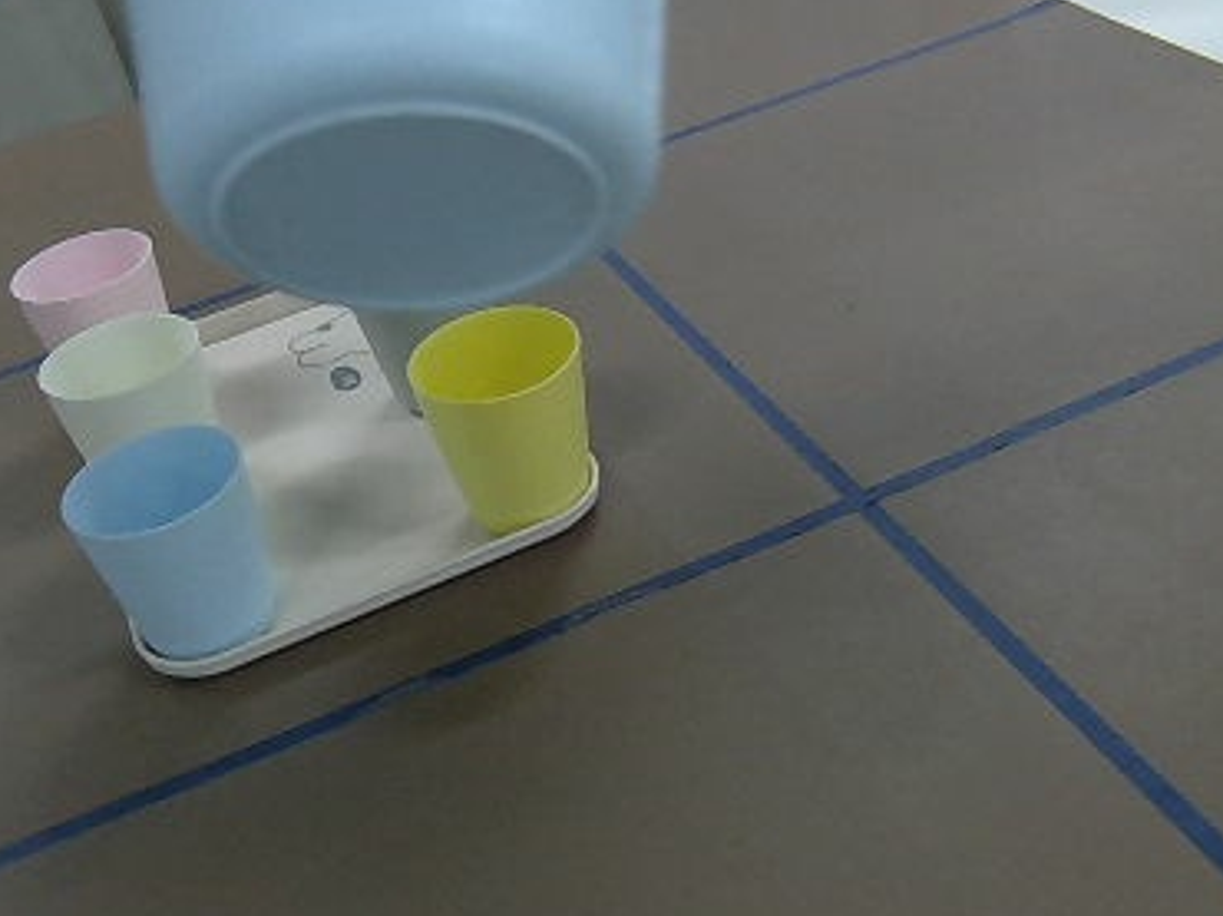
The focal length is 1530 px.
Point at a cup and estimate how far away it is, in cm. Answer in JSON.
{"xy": [160, 514], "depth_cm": 67.1}
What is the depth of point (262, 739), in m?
0.622
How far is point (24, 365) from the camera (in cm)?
92.9
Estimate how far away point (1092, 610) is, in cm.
59.2
